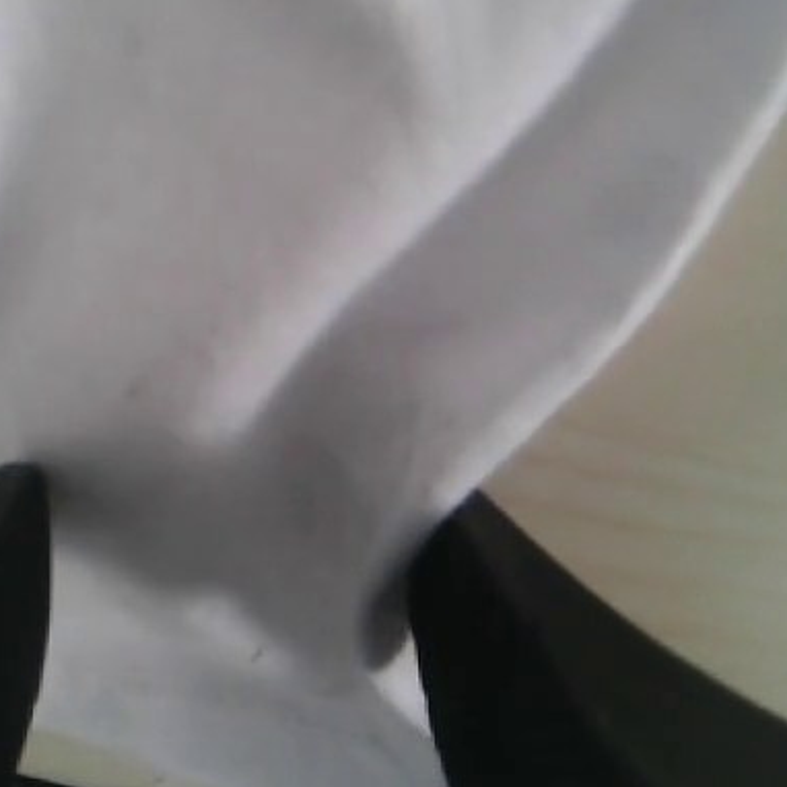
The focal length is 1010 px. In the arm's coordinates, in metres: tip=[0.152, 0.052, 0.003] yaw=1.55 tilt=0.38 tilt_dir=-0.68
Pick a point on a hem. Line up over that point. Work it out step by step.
Hem: pixel (272, 540)
Where the gripper would land: (251, 511)
Gap right in the picture ≈ 0.003 m
Gap up in the picture ≈ -0.004 m
Picture right, in the arm's axes = (cos(yaw), sin(yaw)) = (cos(1.55), sin(1.55)) = (0.021, 1.000)
Picture up, in the arm's axes = (-sin(yaw), cos(yaw)) = (-1.000, 0.021)
Move = gap right × picture right + gap up × picture up = 0.003 × (0.021, 1.000) + (-0.004) × (-1.000, 0.021) = (0.004, 0.003) m
Goal = tip + move = (0.152, 0.052) + (0.004, 0.003) = (0.156, 0.055) m
Length of the move = √(0.004² + 0.003²) = 0.005 m
Lined up to begin with (within 0.02 m)? 0.005 < 0.02, so yes
